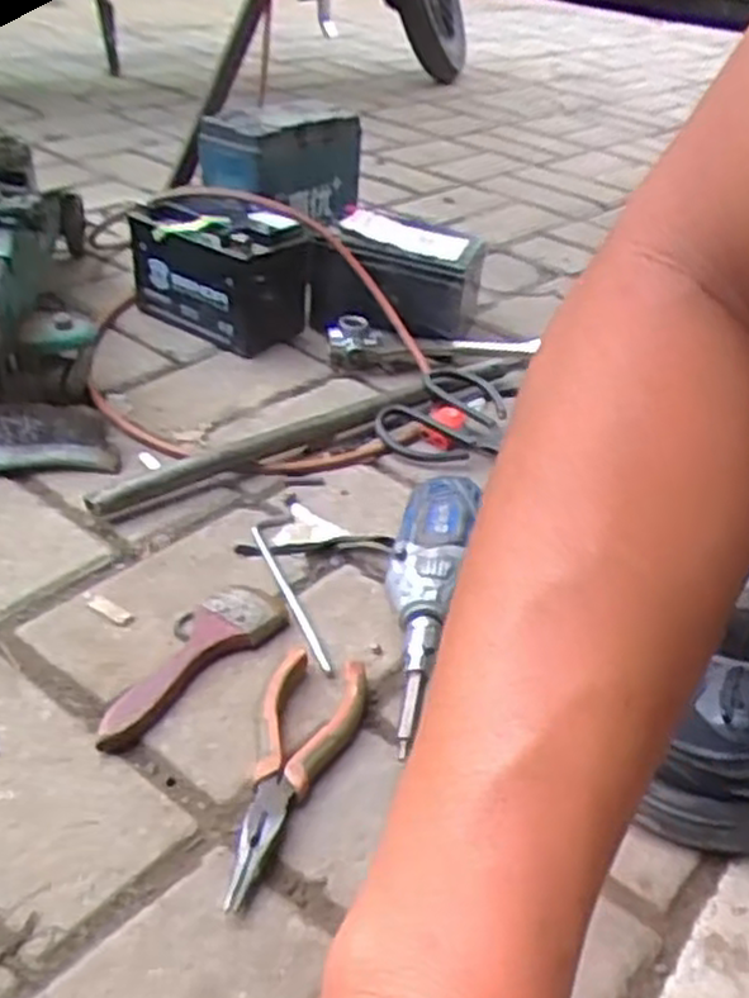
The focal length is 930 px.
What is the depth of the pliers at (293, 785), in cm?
47.9
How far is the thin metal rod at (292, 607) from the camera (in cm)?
59.8
